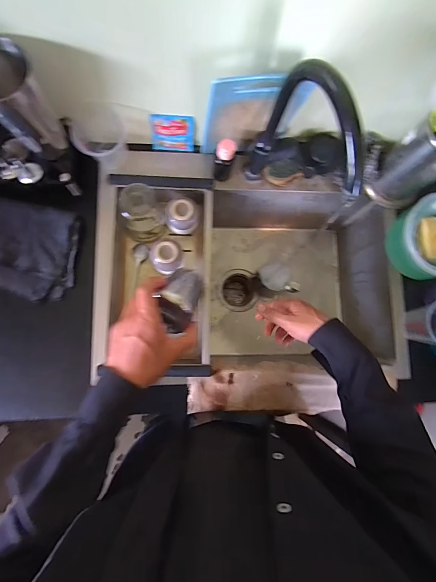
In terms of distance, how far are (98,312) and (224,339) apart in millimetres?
344

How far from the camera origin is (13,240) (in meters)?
0.569

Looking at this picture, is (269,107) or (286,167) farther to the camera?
(286,167)

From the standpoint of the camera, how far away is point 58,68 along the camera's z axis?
0.462 meters

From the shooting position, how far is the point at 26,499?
32.8cm

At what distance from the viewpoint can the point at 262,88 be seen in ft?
1.394

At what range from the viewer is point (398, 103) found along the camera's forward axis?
21.21 inches

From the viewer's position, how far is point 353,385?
1.394 feet

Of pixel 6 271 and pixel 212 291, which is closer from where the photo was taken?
pixel 6 271

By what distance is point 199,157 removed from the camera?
24.61 inches

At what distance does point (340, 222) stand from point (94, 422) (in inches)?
27.52

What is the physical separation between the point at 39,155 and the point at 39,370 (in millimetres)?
374

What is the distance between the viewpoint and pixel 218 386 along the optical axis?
57.1cm

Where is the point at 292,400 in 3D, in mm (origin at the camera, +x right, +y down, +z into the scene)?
(139, 204, 582)

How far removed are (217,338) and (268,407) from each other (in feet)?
0.892

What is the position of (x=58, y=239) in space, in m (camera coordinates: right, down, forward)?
(-0.291, -0.094, 0.573)

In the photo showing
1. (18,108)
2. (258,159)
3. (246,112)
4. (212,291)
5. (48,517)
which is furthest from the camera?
(212,291)

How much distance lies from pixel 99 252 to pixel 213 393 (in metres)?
0.338

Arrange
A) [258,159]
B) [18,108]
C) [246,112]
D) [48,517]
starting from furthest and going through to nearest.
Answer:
[258,159]
[246,112]
[18,108]
[48,517]

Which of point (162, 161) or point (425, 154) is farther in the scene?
point (162, 161)

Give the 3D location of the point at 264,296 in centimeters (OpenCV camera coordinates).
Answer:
(11.9, 1.3, 79.6)

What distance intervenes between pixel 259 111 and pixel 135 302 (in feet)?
1.151

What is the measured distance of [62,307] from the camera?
57.6 centimetres
